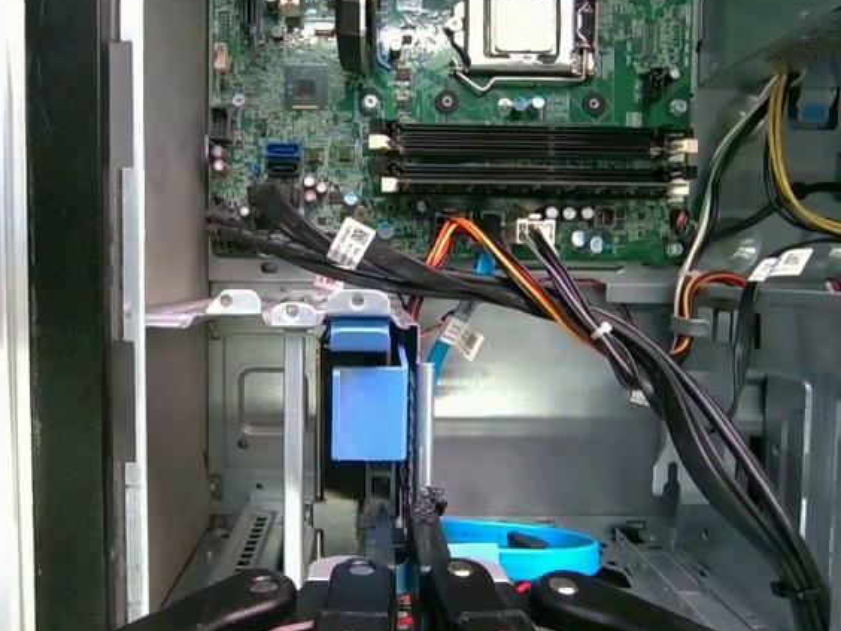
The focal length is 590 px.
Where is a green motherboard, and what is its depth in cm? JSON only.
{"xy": [282, 88], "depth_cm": 29.9}
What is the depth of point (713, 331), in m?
0.272
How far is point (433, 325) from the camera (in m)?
0.273
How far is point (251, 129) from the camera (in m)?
0.299
